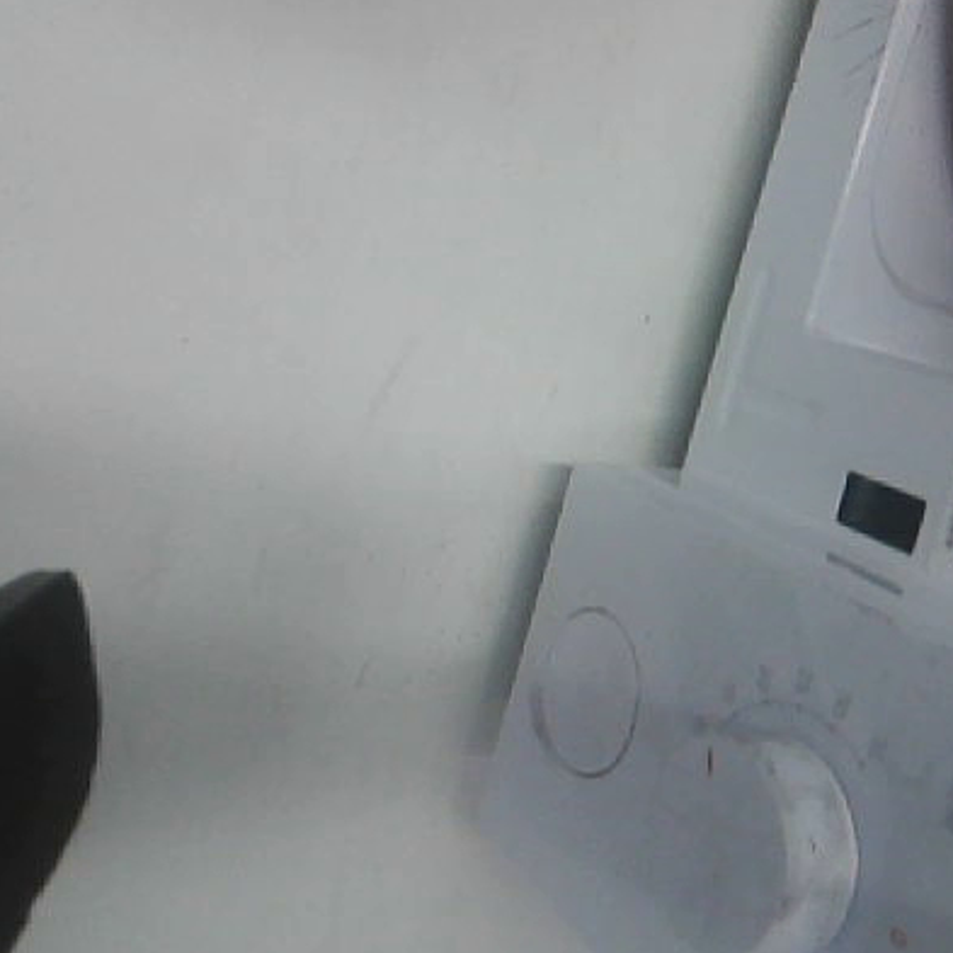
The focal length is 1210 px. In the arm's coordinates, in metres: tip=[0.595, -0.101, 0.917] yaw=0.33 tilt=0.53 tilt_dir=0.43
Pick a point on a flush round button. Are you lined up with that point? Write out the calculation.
Flush round button: at (588, 682)
Going straight down, the gripper lands at: (144, 284)
Error right in the image ≈ 0.080 m
Error up in the image ≈ -0.095 m
Image right, in the arm's axes = (cos(yaw), sin(yaw)) = (cos(0.33), sin(0.33)) = (0.946, 0.324)
Image up, in the arm's axes = (-sin(yaw), cos(yaw)) = (-0.324, 0.946)
Move = error right × image right + error up × image up = 0.080 × (0.946, 0.324) + (-0.095) × (-0.324, 0.946) = (0.106, -0.064) m
Goal = tip + move = (0.595, -0.101) + (0.106, -0.064) = (0.701, -0.165) m
Distance to move = √(0.106² + (-0.064)²) = 0.124 m
Lined up (within 0.02 m)? 0.124 ≥ 0.02, so no
